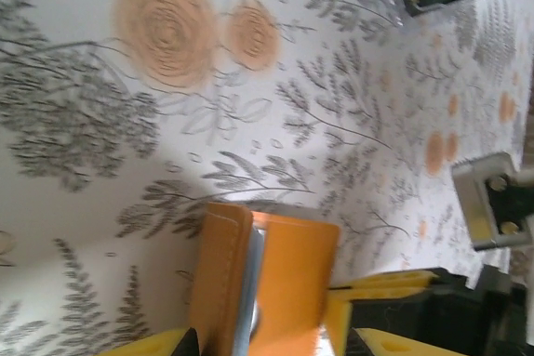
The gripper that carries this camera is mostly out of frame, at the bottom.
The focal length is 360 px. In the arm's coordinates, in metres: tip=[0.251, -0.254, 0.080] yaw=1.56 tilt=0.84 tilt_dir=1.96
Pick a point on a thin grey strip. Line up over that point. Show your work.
Thin grey strip: at (246, 314)
Going straight down, the gripper lands at: (149, 284)
Gap right in the picture ≈ -0.001 m
Gap up in the picture ≈ 0.006 m, ignoring height (the point only appears below the landing spot because of the viewpoint)
Picture right, in the arm's axes = (cos(yaw), sin(yaw)) = (cos(1.56), sin(1.56)) = (0.011, 1.000)
Picture up, in the arm's axes = (-sin(yaw), cos(yaw)) = (-1.000, 0.011)
Move = gap right * picture right + gap up * picture up = -0.001 * (0.011, 1.000) + 0.006 * (-1.000, 0.011) = (-0.006, -0.001) m
Goal = tip + move = (0.251, -0.254) + (-0.006, -0.001) = (0.245, -0.255) m
Distance to move = sqrt((-0.006)^2 + (-0.001)^2) = 0.006 m
Lined up to begin with (within 0.02 m)? 0.006 < 0.02, so yes
